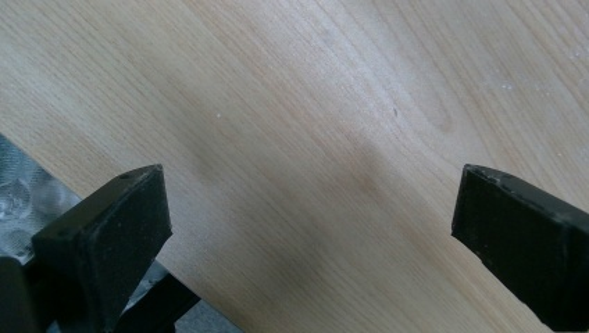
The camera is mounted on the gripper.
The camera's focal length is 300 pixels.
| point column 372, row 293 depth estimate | 0.128 meters |
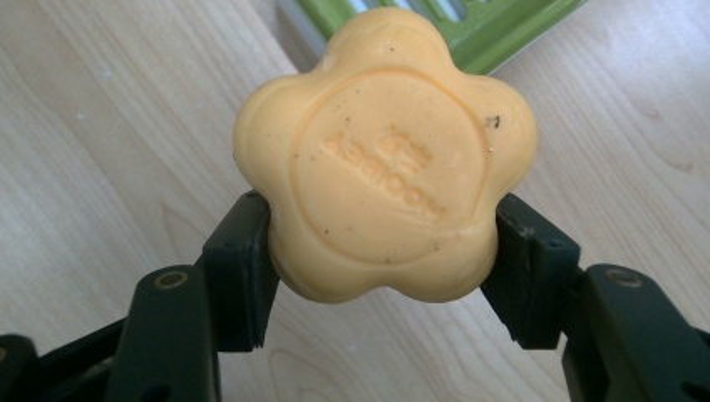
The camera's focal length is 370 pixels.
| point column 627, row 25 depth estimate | 0.186 meters |
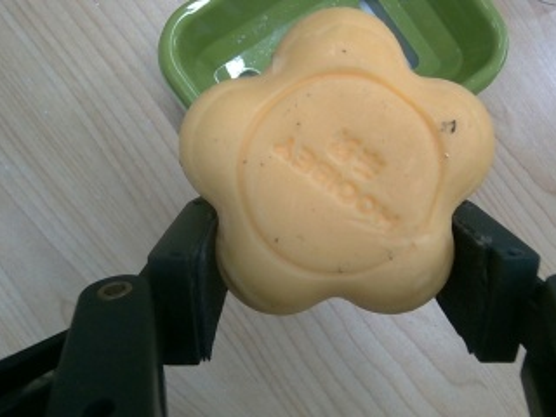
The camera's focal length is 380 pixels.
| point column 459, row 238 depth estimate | 0.077 meters |
